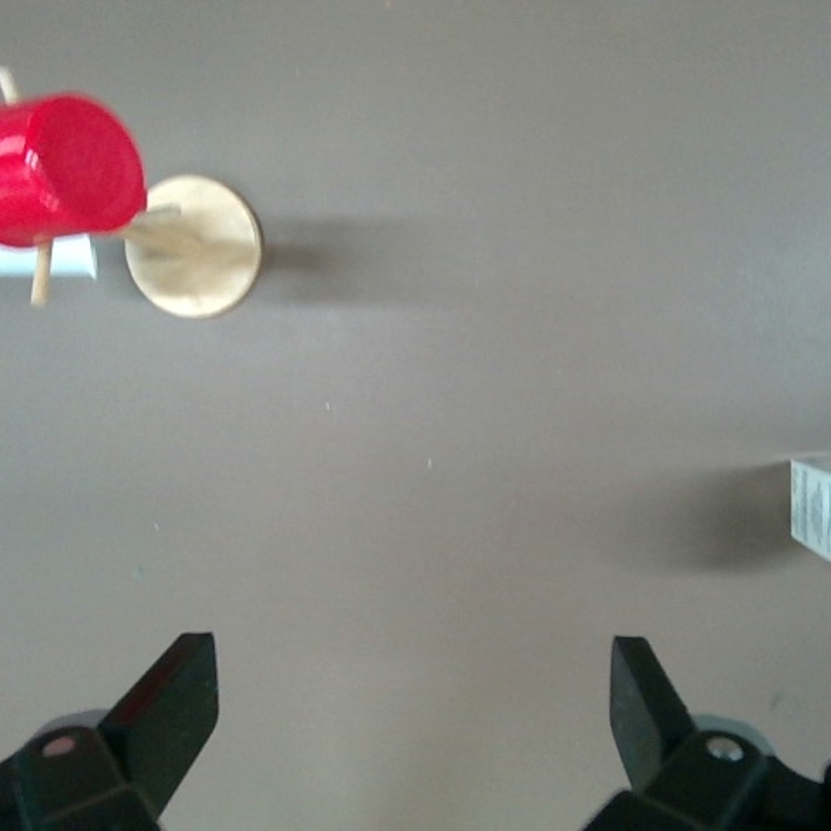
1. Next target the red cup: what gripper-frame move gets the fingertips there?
18.3 centimetres to the left, 16.4 centimetres up and 15.3 centimetres forward
